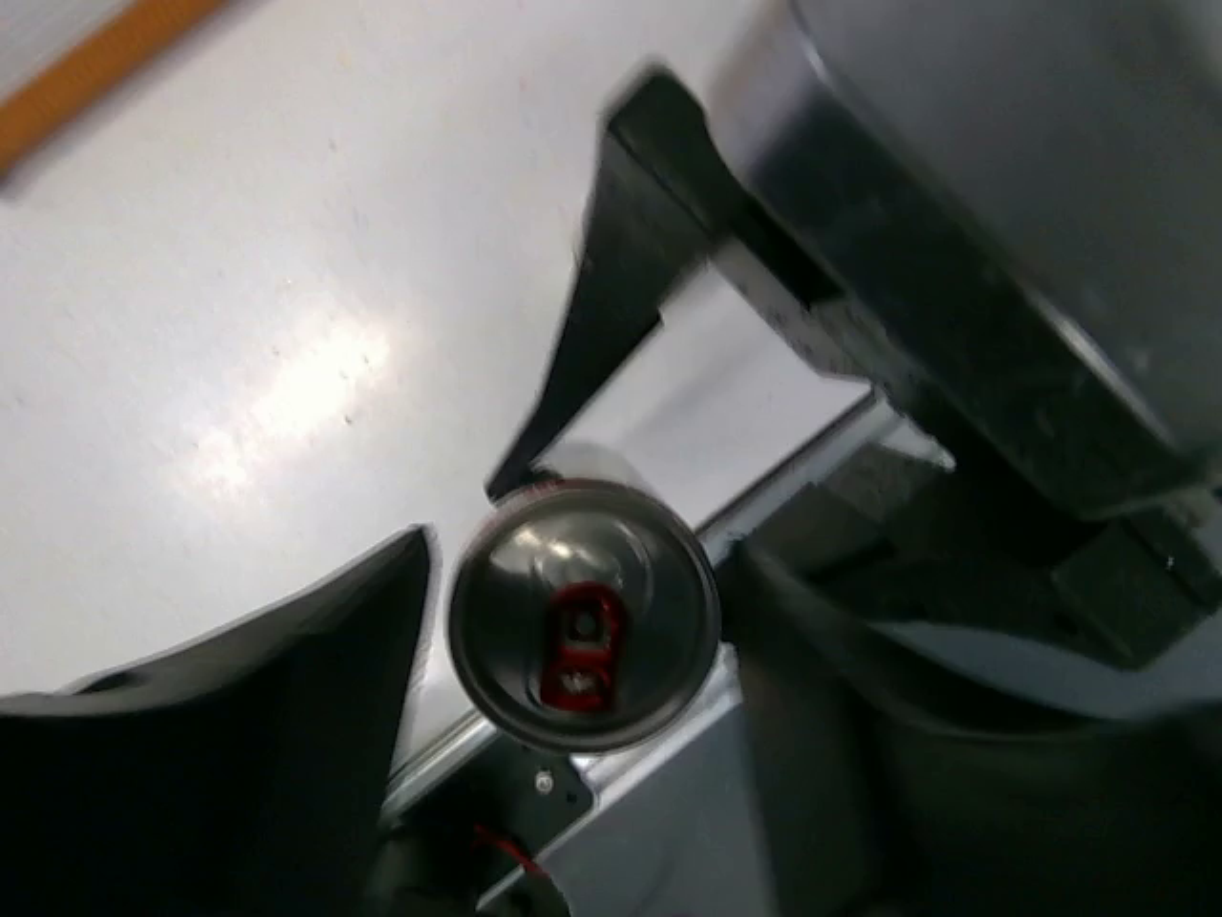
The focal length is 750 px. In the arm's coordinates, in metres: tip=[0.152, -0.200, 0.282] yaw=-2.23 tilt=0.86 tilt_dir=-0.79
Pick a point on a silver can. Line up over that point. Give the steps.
Silver can: pixel (581, 612)
Where the gripper would land: (578, 551)
Gap right in the picture ≈ 0.000 m
Gap up in the picture ≈ -0.010 m
Picture right, in the arm's axes = (cos(yaw), sin(yaw)) = (cos(-2.23), sin(-2.23)) = (-0.612, -0.790)
Picture up, in the arm's axes = (-sin(yaw), cos(yaw)) = (0.790, -0.612)
Move = gap right * picture right + gap up * picture up = 0.000 * (-0.612, -0.790) + (-0.010) * (0.790, -0.612) = (-0.008, 0.006) m
Goal = tip + move = (0.152, -0.200) + (-0.008, 0.006) = (0.144, -0.194) m
Length of the move = sqrt((-0.008)^2 + 0.006^2) = 0.010 m
Lined up already (within 0.02 m)? 0.010 < 0.02, so yes
